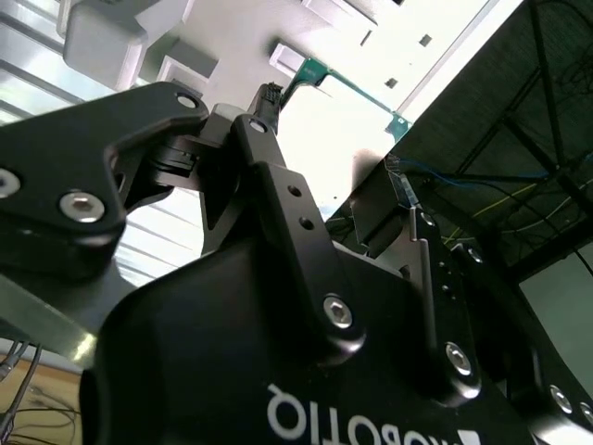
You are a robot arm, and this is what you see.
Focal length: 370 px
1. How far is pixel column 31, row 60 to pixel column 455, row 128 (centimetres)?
116.6 centimetres
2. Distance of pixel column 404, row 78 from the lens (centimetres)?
30.6 centimetres
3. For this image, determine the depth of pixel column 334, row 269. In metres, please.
0.078 metres
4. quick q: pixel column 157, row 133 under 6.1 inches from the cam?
Yes
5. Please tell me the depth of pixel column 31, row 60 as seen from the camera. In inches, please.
11.6 inches
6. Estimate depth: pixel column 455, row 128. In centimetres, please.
118.4 centimetres
